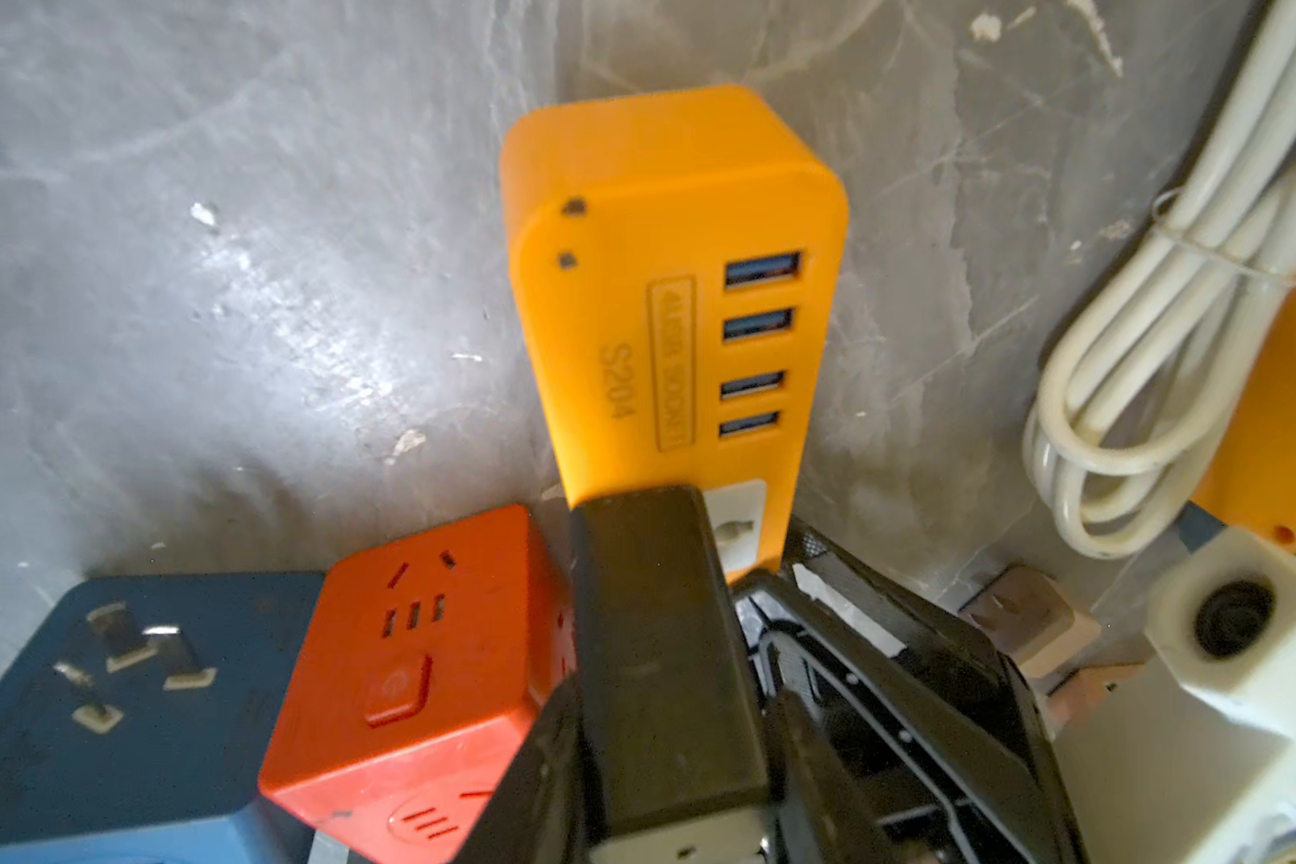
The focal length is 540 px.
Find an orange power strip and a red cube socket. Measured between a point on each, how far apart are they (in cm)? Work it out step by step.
Orange power strip: pixel (643, 277), depth: about 7.5 cm
Red cube socket: pixel (406, 672), depth: about 12.3 cm
Gap in the image plane: about 9.2 cm
Depth gap = 12.3 - 7.5 = 4.8 cm
Total distance = sqrt(gap in the image plane^2 + depth gap^2) = sqrt(9.2^2 + 4.8^2) = 10.4 cm
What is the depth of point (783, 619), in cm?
15.1
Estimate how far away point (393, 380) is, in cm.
13.1
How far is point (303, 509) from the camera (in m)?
0.146
